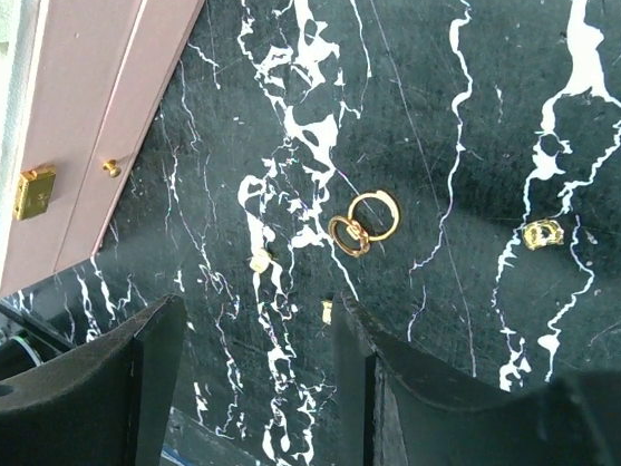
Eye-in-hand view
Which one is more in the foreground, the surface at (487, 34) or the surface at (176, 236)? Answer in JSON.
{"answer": "surface at (487, 34)"}
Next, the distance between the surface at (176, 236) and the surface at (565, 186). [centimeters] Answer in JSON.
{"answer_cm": 21}
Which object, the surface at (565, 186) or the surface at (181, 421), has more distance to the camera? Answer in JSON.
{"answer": "surface at (181, 421)"}
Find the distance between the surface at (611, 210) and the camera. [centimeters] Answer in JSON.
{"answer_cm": 16}
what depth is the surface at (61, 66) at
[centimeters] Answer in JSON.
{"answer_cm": 18}
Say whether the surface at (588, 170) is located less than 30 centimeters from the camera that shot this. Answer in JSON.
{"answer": true}
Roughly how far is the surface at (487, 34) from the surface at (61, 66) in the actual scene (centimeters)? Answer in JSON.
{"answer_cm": 16}
